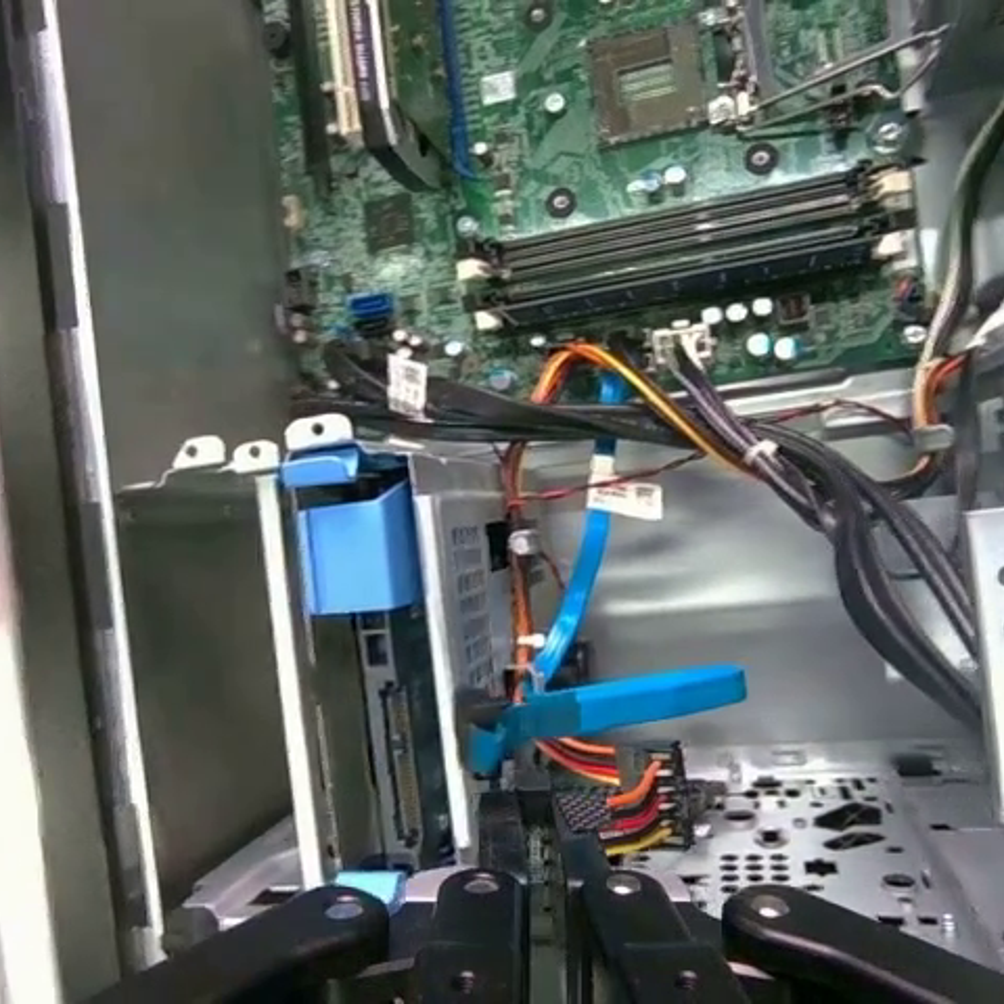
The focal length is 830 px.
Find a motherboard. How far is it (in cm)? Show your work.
Location: (523, 176)
Edges: (285, 197), (910, 197)
Span in pixels = 910 − 285 = 625 px
Physical span ≈ 24.3 cm
Depth = focal length × physical span ÷ span in pixels = 830 × 24.3 ÷ 625 = 32.3 cm
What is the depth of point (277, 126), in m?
0.361
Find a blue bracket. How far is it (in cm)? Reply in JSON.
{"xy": [607, 705], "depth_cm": 18.4}
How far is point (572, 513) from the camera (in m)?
0.338
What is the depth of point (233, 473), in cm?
21.3
